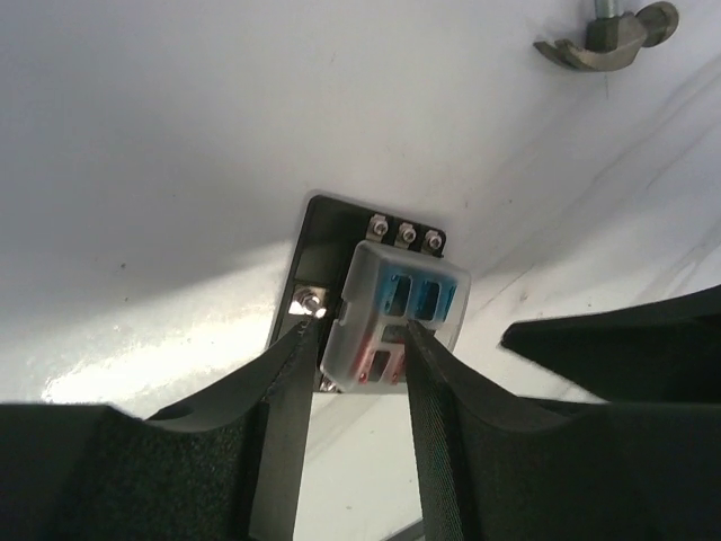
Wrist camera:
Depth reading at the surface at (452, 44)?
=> 18.5cm
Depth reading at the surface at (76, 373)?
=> 15.4cm
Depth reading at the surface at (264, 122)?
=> 15.9cm
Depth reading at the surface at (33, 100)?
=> 12.6cm
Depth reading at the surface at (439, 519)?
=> 8.1cm
